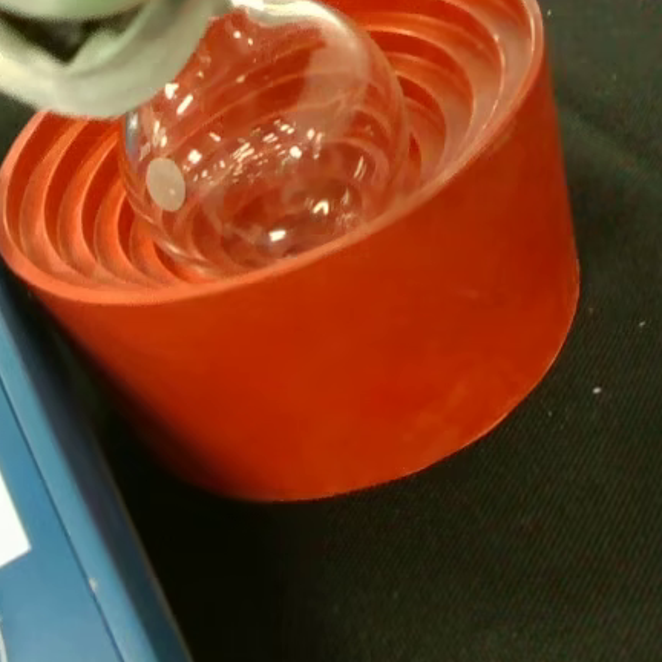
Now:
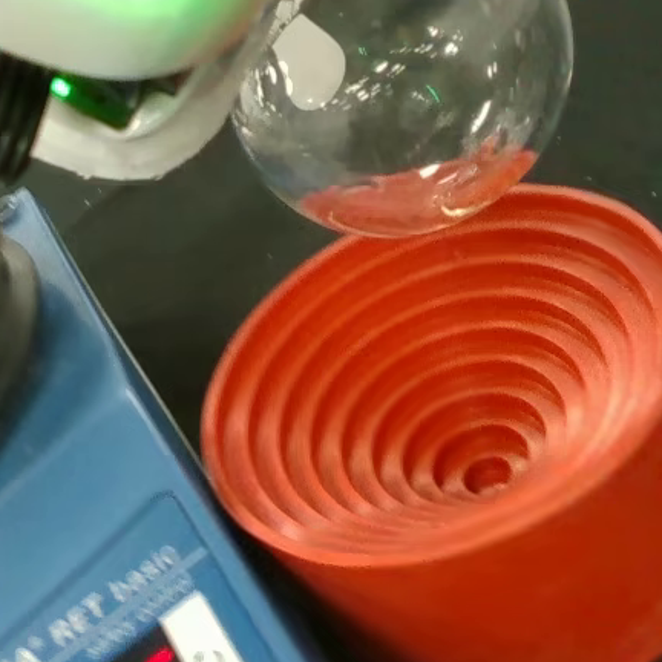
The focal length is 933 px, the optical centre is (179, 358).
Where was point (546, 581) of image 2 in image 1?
[324, 339]
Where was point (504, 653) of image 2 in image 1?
[278, 431]
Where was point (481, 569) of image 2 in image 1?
[251, 312]
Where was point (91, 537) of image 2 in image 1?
out of view
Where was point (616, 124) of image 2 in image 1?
out of view
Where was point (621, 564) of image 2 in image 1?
[412, 333]
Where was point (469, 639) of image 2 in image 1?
[240, 410]
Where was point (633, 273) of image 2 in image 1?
[488, 29]
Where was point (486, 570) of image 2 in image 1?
[256, 314]
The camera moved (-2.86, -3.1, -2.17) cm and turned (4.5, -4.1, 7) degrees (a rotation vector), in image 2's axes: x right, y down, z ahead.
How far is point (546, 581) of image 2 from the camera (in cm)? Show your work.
In image 1: (324, 339)
Lens distortion: small
With the camera's turn undone = (324, 339) rotated by (-4.5, 4.1, -7) degrees = (394, 391)
Shift in y = 391 - 581 = -190 px
Pixels from centre = 391 - 358 = 33 px
Depth = (focal length * move down - pixels from centre * move ahead) / shift = (933 * (-3.1) - 33 * (-2.17)) / (-190) = (-2892.3 - (-71.61)) / (-190) = -2820.69 / (-190) = 14.8 cm
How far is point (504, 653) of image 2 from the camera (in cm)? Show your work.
In image 1: (278, 431)
Lens distortion: small
With the camera's turn undone = (278, 431) rotated by (-4.5, 4.1, -7) degrees = (360, 489)
Shift in y = 489 - 653 = -164 px
Pixels from centre = 489 - 358 = 131 px
Depth = (focal length * move down - pixels from centre * move ahead) / shift = (933 * (-3.1) - 131 * (-2.17)) / (-164) = (-2892.3 - (-284.27)) / (-164) = -2608.03 / (-164) = 15.9 cm
